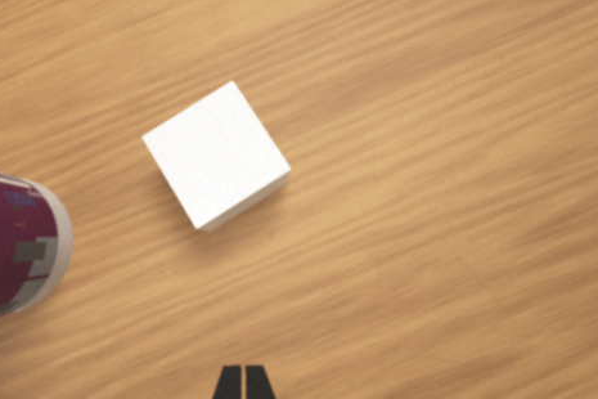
How far are the gripper fingertips from the cube located at [217, 157]? (Unit: centimetres)
8.9 centimeters
Lateral shift needed to align the end effector with the surface at [562, 122]? (Unit: centimetres)
right 14.6 centimeters
on the wrist cam picture how far up or down is the surface at [562, 122] from where the fingers aim
(Unit: centimetres)
up 1.3 centimeters
I need the approach-axis distance from the fingertips to the surface at [562, 122]. (Unit: centimetres)
12.5 centimeters
